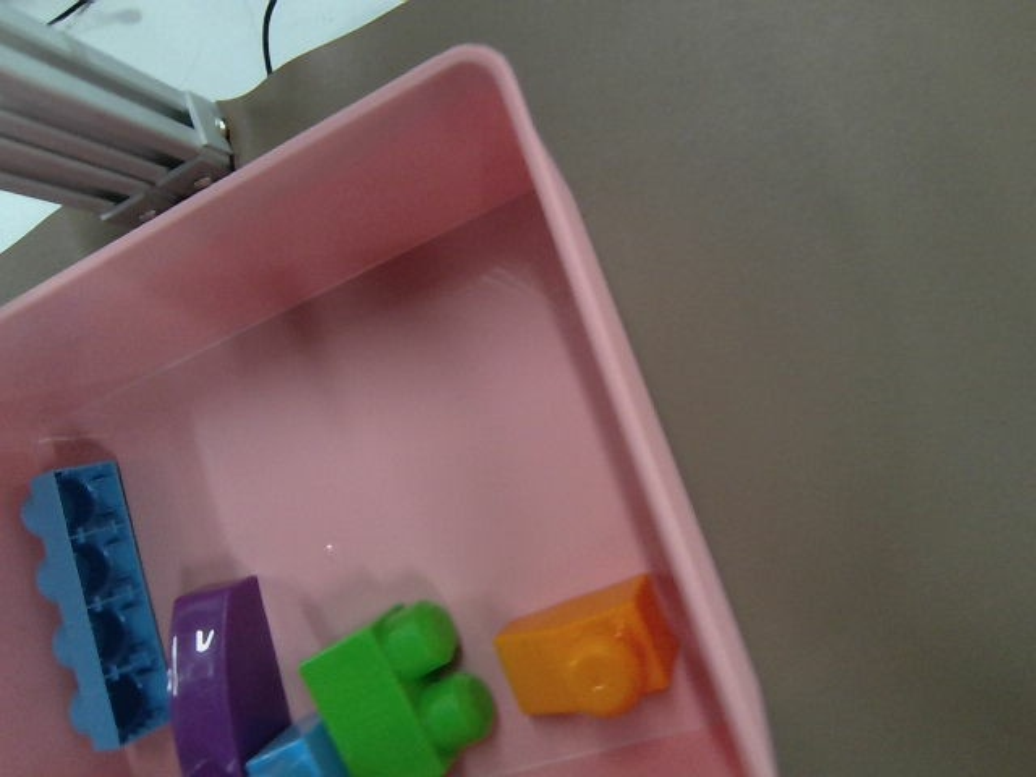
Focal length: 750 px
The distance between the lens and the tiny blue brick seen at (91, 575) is 14 inches.
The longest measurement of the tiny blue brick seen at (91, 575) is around 5 inches.
